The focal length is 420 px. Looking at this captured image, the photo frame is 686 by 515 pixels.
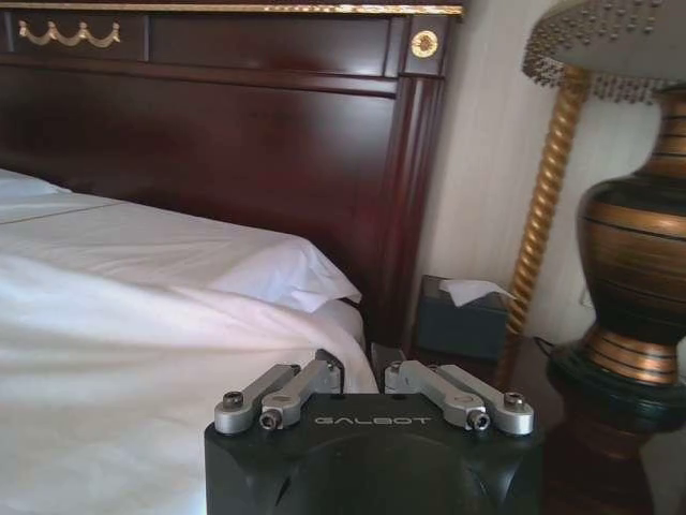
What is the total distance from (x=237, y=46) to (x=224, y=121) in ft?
0.522

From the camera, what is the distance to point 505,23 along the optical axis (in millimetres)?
885

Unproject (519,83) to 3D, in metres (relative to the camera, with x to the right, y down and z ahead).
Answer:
(0.391, -0.386, 0.898)

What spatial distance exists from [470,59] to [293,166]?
454mm

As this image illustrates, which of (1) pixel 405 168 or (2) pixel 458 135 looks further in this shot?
(2) pixel 458 135

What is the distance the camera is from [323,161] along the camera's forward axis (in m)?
0.898

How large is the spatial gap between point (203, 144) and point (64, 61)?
0.428 m

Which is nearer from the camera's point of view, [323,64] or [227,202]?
[323,64]

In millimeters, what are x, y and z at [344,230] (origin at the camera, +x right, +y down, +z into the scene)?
(15, -70, 928)

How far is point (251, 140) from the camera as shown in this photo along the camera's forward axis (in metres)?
0.939

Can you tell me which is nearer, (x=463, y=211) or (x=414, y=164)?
(x=414, y=164)

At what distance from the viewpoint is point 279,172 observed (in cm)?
93.6

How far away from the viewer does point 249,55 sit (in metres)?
0.886

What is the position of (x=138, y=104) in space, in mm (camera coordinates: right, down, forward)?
(-479, -379, 1003)

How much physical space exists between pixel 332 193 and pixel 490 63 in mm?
445

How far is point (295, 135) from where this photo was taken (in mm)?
900

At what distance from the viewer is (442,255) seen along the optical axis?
3.380 ft

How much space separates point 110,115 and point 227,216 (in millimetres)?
396

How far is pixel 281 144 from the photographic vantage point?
0.915 m

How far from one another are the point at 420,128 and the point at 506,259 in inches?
15.35

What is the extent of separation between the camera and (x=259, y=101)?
90.7 centimetres
